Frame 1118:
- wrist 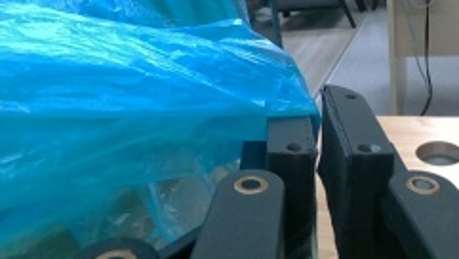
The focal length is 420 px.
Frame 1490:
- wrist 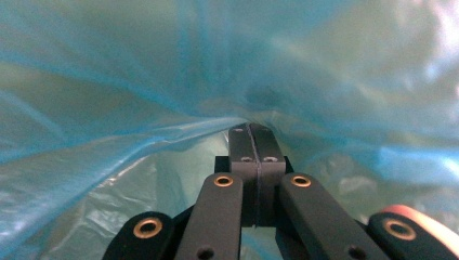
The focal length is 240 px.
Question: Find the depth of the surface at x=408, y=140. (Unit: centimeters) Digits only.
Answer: 28.3

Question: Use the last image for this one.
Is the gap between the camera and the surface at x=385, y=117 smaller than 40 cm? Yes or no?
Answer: yes

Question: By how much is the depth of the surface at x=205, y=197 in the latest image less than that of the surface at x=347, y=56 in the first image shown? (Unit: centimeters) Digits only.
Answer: 257.8

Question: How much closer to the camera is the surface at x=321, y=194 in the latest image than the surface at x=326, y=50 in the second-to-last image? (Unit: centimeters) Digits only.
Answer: 275.5

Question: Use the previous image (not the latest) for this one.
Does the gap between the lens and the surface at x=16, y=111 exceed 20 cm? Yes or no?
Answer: no

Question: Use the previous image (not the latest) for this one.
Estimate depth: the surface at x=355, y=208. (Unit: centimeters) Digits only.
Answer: 7.6

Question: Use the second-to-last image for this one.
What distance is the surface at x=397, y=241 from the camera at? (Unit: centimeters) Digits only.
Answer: 6.7

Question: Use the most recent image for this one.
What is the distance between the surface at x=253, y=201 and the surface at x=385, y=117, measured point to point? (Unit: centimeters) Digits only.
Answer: 25.8

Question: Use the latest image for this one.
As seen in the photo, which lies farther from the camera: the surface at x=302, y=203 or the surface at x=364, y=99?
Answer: surface at x=364, y=99

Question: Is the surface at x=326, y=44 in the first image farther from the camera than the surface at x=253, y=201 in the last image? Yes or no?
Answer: yes

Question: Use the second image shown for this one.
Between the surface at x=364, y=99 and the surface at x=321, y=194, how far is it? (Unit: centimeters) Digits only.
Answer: 23.5

